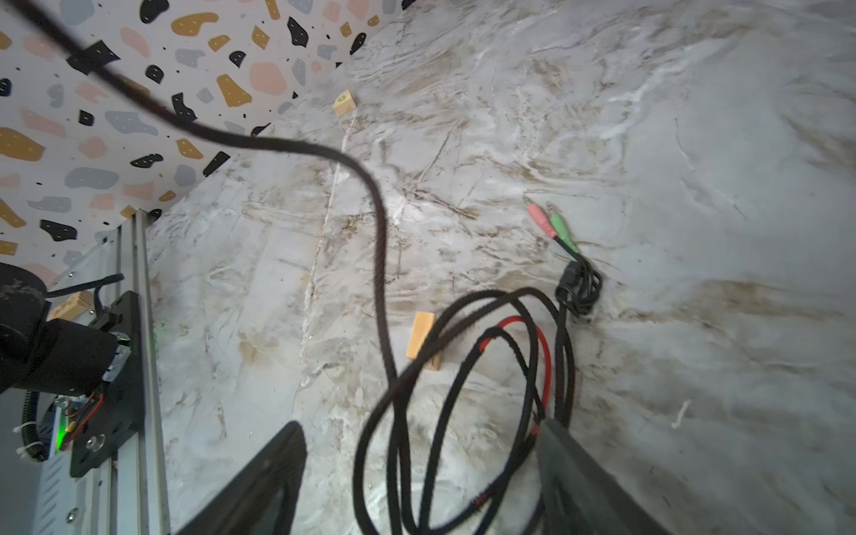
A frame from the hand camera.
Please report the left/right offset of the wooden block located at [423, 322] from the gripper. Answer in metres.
For the wooden block located at [423, 322]: 0.004 meters right.
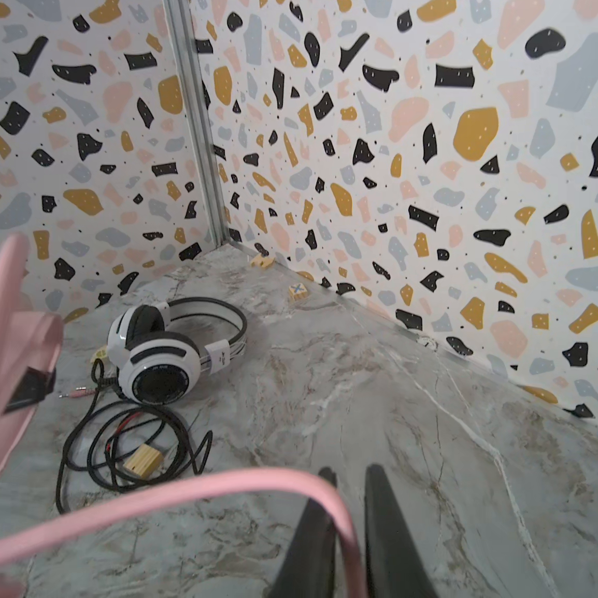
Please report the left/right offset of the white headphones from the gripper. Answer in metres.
For the white headphones: 0.241 meters left.
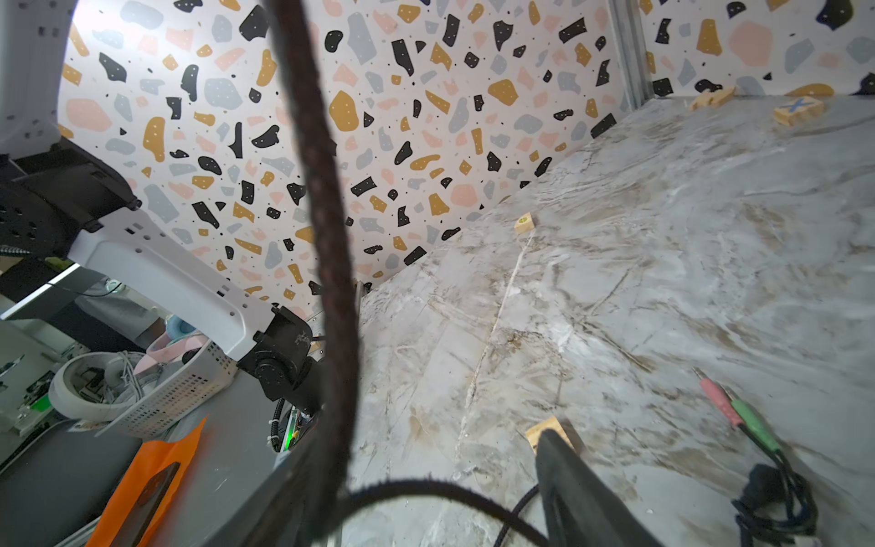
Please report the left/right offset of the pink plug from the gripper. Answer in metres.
For the pink plug: 0.208 meters right.
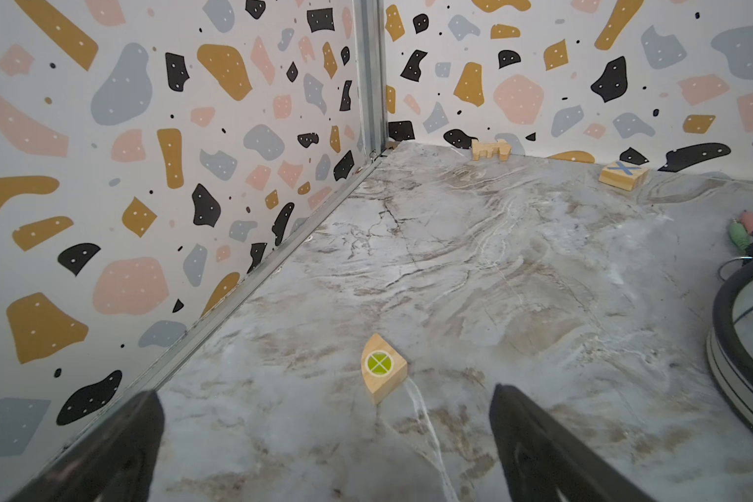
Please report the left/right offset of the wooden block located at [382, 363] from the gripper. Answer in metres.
For the wooden block located at [382, 363]: 0.037 meters right.
